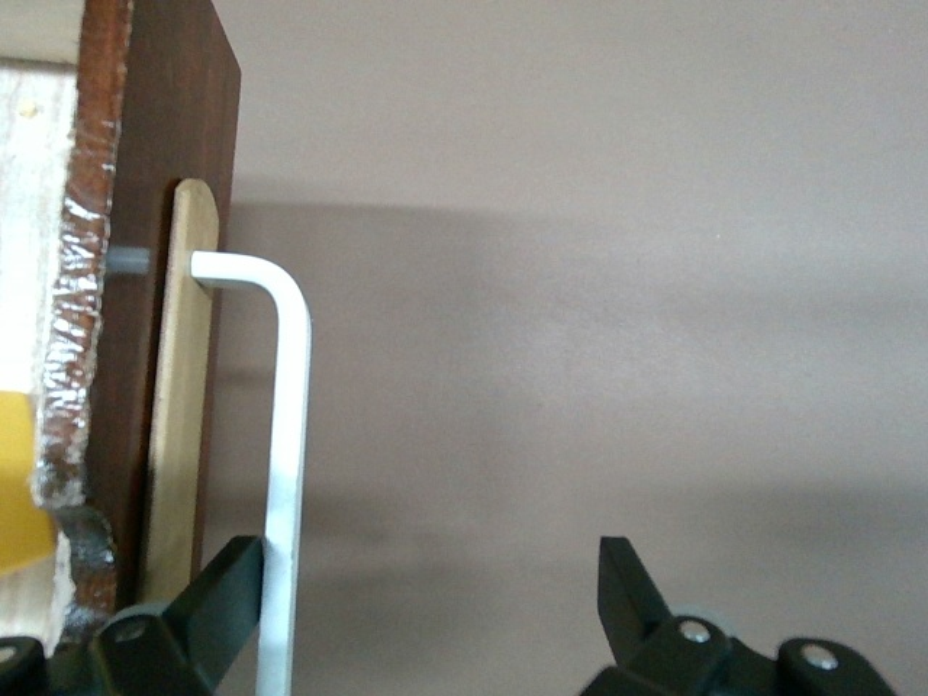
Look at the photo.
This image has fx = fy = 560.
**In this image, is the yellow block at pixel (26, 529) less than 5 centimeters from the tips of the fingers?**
no

